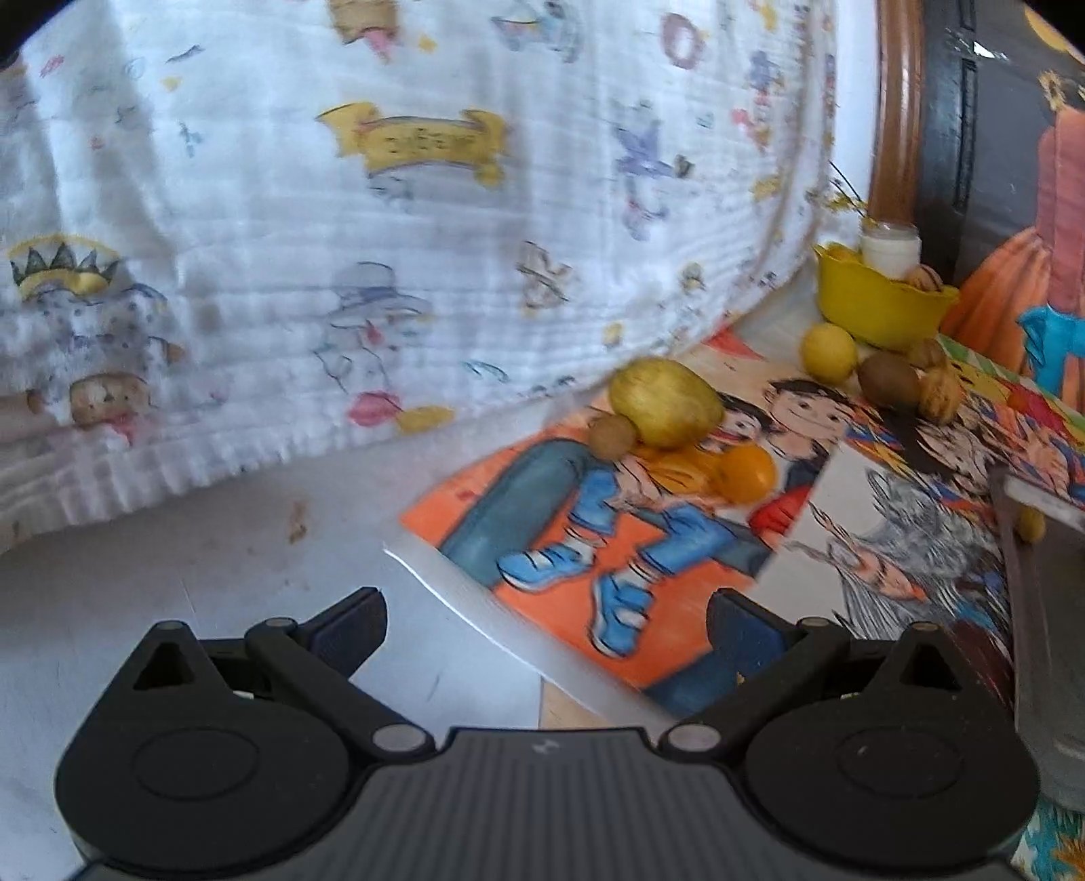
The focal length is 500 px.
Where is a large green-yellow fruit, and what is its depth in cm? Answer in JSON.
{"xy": [672, 408], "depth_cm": 27.7}
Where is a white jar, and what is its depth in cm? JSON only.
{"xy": [887, 246], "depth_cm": 44.4}
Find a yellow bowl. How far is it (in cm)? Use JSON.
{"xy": [887, 313], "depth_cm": 46.3}
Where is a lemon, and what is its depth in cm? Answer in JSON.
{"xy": [831, 356], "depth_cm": 38.8}
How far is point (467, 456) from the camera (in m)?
0.259
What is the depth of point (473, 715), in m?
0.166
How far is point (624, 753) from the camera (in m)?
0.057
